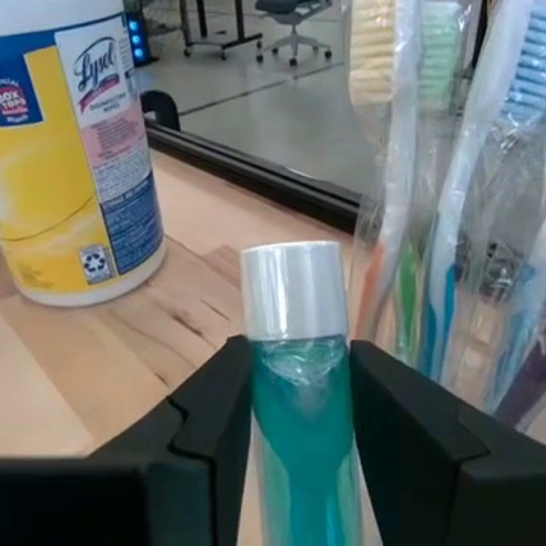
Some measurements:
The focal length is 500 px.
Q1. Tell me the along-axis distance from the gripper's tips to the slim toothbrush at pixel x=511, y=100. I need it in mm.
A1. I'd say 24 mm.

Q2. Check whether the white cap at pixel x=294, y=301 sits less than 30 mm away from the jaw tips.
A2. yes

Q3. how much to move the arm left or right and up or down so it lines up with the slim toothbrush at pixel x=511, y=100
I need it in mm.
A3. 49 mm to the right and 54 mm up should do it.

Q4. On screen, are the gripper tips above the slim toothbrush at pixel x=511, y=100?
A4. No.

